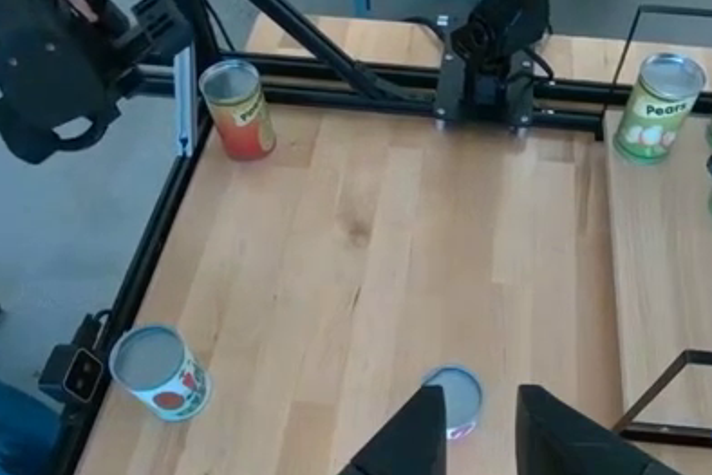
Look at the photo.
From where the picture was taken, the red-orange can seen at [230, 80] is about 67.4 cm away.
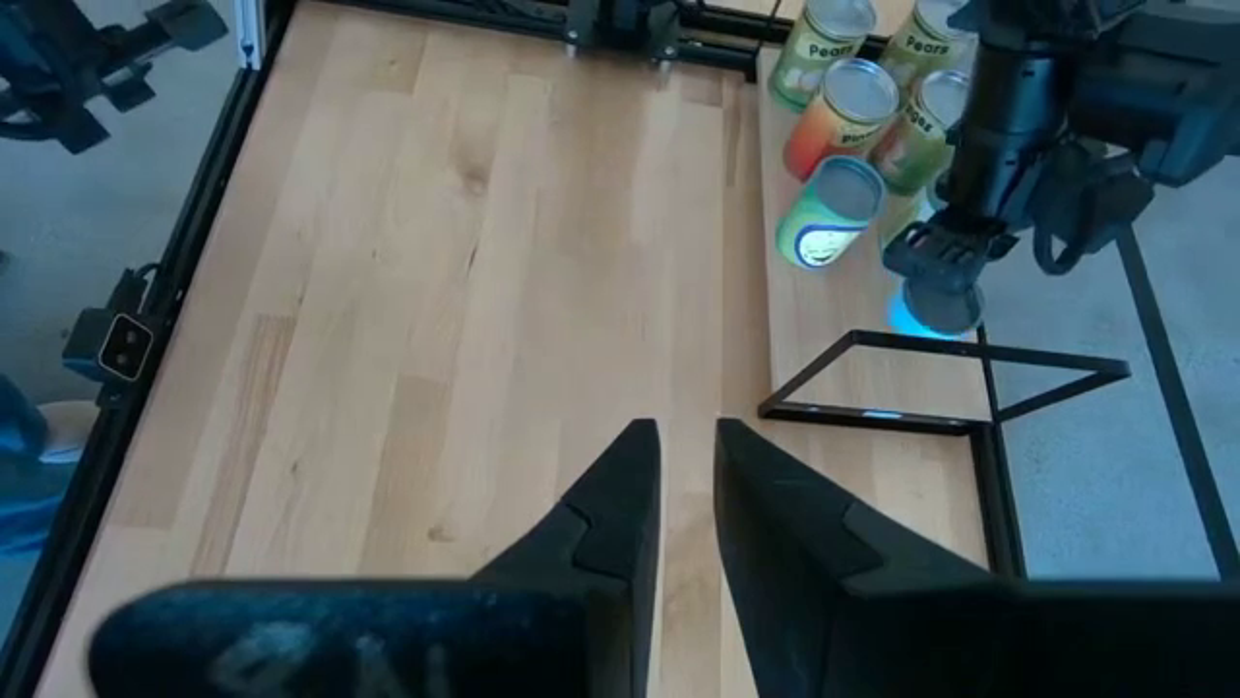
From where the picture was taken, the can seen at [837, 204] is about 51.1 cm away.
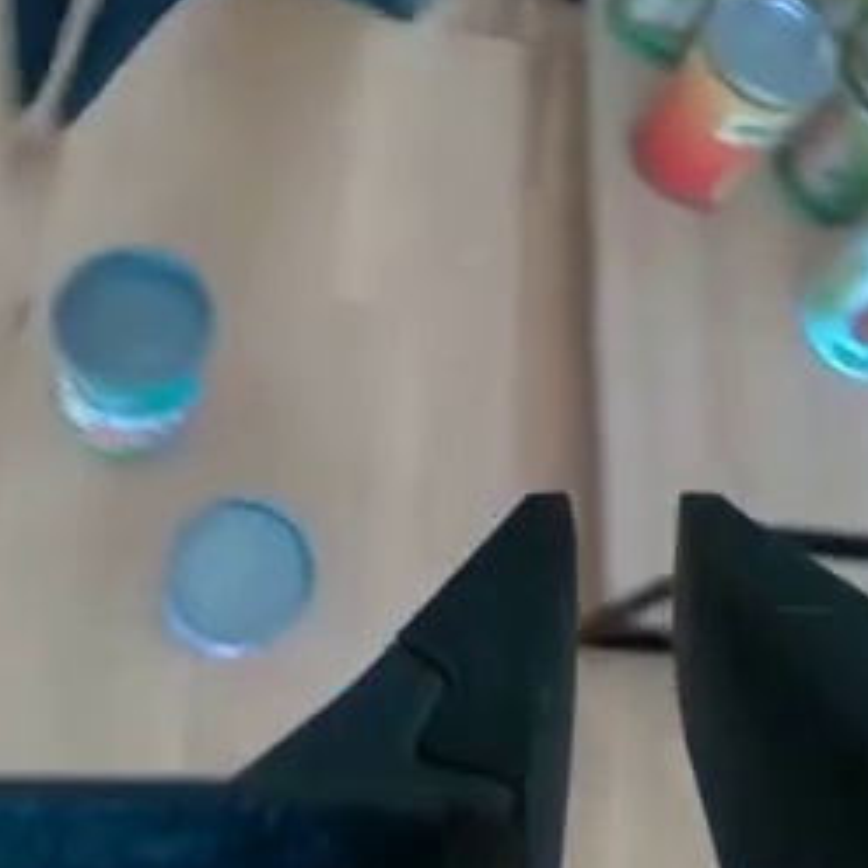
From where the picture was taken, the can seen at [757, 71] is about 53.2 cm away.
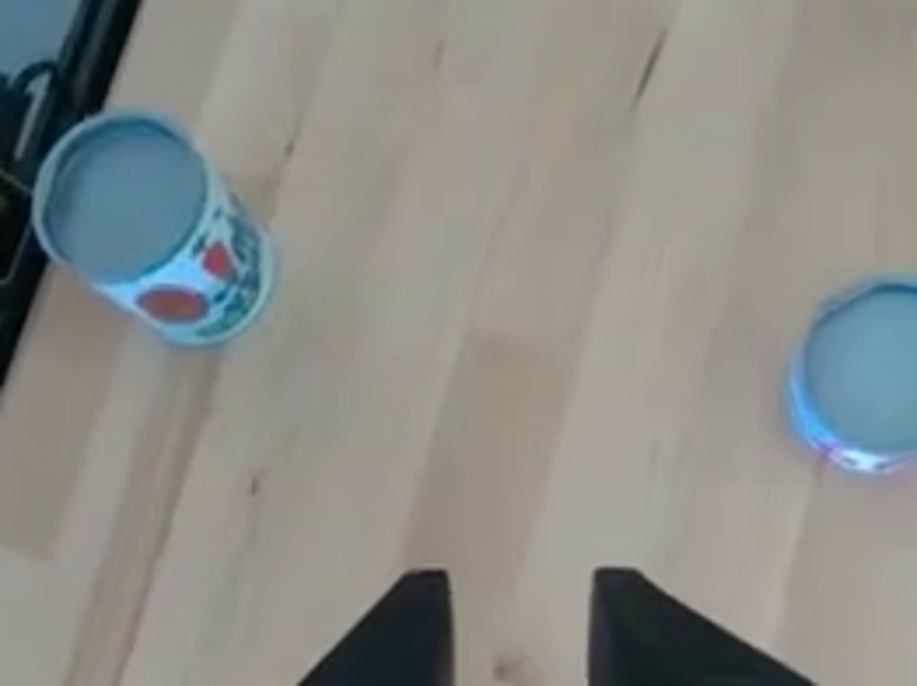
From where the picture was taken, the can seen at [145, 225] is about 40.8 cm away.
